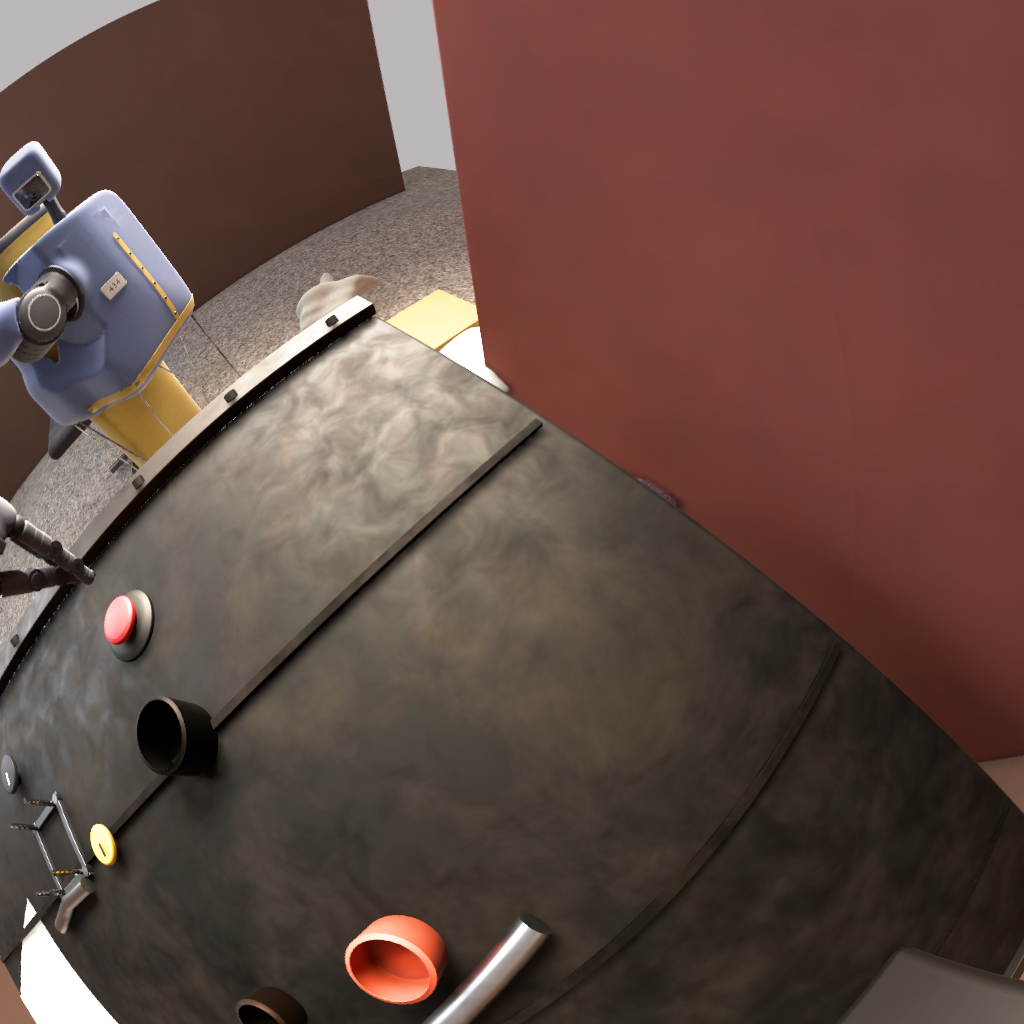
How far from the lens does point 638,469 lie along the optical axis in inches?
46.07

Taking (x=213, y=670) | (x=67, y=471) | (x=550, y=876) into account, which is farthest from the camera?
(x=67, y=471)

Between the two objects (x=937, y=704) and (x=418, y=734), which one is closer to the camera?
(x=418, y=734)

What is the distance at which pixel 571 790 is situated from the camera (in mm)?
350

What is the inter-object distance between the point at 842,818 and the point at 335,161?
402.0 cm

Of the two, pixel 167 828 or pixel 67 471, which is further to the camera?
pixel 67 471

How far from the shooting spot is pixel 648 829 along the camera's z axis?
323 mm

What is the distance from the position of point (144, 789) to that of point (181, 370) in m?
2.528

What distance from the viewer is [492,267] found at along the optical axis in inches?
39.07

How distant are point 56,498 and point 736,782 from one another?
327.7 cm

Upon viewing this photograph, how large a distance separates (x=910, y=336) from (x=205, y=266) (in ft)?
11.805

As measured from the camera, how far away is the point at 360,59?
1816 millimetres

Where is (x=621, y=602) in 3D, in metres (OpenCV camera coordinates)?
(0.114, 0.094, 0.439)

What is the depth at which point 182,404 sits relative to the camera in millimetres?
1133

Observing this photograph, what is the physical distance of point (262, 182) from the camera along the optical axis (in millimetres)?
2100

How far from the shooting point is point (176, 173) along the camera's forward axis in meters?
1.589

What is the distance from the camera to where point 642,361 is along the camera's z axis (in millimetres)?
882

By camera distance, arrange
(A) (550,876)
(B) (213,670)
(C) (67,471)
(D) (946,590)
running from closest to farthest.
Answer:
(A) (550,876)
(B) (213,670)
(D) (946,590)
(C) (67,471)

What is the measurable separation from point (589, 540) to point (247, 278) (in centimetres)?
332.0

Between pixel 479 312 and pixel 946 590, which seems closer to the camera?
pixel 946 590

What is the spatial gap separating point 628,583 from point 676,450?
65.6 cm

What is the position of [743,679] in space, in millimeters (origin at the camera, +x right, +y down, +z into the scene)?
(239, 173, 386)

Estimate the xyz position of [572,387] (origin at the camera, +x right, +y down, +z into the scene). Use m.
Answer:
(0.162, -0.333, 1.131)
